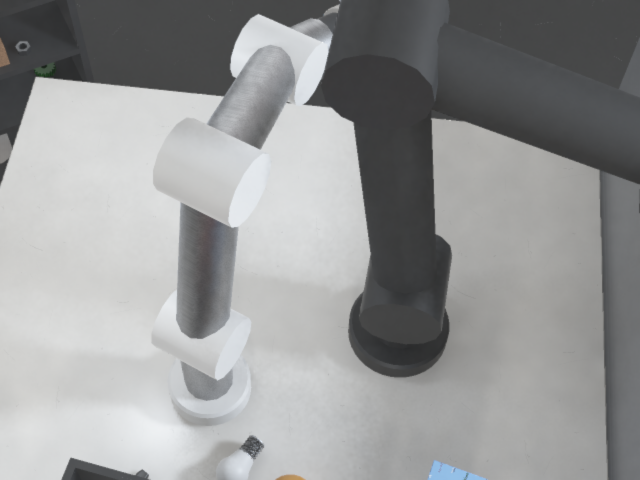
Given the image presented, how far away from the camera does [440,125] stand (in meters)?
1.703

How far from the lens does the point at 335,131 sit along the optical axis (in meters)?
1.693

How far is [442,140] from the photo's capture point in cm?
168.8

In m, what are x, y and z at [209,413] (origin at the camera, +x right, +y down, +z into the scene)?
(-0.145, 0.227, 1.404)

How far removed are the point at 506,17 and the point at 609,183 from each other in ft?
3.729

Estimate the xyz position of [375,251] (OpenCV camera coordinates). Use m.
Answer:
(0.066, 0.014, 1.275)

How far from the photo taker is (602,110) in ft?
3.385

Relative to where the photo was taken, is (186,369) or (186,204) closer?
(186,204)

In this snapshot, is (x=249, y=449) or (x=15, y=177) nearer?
(x=249, y=449)

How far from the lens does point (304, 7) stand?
2.651 metres

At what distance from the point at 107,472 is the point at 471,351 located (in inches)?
20.84

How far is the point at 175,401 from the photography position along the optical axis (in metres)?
1.414

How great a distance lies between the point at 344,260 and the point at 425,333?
0.240 metres

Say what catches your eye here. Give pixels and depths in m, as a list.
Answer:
- bulb [240, 460]: 1.370 m

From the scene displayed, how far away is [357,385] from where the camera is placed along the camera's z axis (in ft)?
4.814

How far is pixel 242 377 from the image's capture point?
1.432m

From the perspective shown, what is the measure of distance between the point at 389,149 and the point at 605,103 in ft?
0.704
